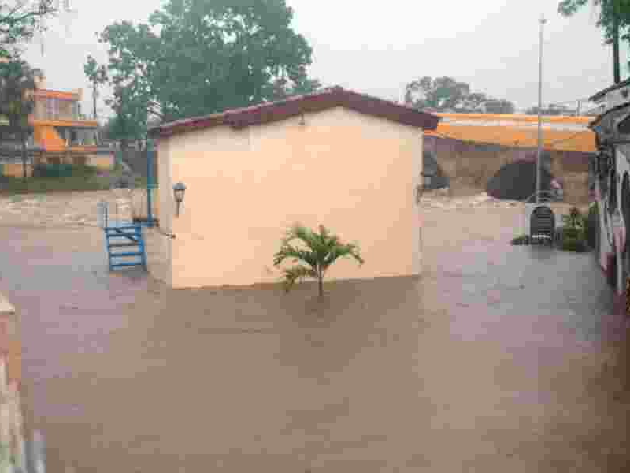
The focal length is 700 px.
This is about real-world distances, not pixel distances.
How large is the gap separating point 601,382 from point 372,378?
2773 mm

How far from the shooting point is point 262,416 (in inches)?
294

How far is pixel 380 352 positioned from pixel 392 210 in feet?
20.4

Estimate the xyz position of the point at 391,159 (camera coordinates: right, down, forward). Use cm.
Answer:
(172, -172, 1563)

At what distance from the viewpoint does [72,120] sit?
2219 inches

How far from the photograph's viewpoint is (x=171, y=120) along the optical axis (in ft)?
133

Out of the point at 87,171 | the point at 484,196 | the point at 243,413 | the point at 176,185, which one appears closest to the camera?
the point at 243,413

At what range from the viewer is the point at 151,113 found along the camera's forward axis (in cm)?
4173

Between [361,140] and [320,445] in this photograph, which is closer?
[320,445]

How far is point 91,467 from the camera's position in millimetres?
6176

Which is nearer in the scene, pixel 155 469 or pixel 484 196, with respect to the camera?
pixel 155 469

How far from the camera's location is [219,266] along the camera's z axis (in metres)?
14.7

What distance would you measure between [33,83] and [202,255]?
37928 mm

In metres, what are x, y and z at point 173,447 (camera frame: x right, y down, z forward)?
(-1.35, 2.01, 6.63)

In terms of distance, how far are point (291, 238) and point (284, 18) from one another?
3127 cm

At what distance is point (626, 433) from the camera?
22.6 feet

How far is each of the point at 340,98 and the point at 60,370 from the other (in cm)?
842

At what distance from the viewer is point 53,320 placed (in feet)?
39.6

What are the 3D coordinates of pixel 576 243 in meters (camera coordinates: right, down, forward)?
(7.89, 0.23, 21.01)

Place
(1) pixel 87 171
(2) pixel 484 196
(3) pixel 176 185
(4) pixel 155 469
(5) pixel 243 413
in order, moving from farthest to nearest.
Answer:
(1) pixel 87 171 → (2) pixel 484 196 → (3) pixel 176 185 → (5) pixel 243 413 → (4) pixel 155 469

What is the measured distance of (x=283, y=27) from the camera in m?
41.9

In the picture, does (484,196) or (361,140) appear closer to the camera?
(361,140)

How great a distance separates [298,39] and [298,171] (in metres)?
29.3
